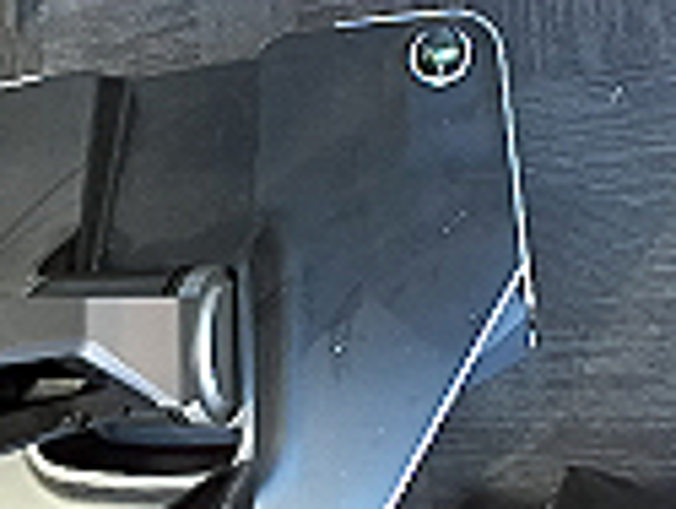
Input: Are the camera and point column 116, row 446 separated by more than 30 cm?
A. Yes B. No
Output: A
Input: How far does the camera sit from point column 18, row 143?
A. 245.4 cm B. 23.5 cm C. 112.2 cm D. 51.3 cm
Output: D
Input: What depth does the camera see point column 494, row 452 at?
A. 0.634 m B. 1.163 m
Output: A
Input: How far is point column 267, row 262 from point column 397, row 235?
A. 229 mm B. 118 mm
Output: B
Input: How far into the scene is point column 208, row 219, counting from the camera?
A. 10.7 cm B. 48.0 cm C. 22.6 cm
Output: B
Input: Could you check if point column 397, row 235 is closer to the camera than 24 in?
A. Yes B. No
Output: A
